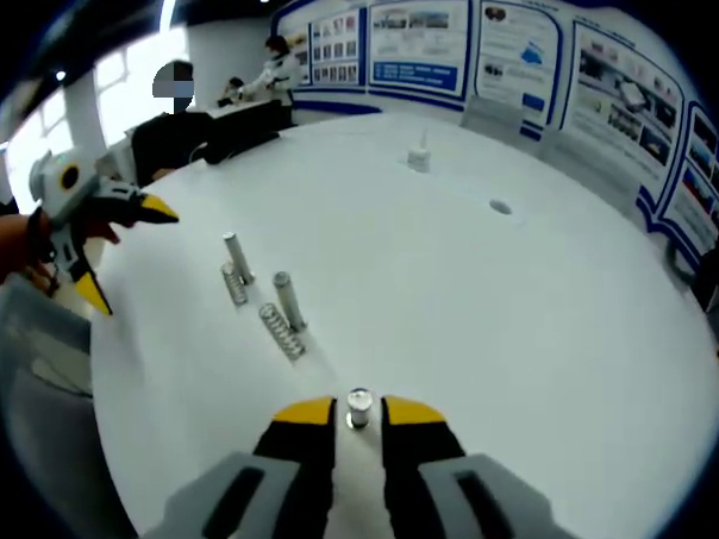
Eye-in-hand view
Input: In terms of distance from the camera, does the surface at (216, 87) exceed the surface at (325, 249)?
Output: yes
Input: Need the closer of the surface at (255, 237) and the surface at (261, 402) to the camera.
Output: surface at (261, 402)
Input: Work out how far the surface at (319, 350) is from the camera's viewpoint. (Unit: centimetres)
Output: 18.2
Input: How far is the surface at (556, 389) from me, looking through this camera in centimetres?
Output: 14.6
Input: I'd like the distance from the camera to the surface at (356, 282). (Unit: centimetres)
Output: 23.3
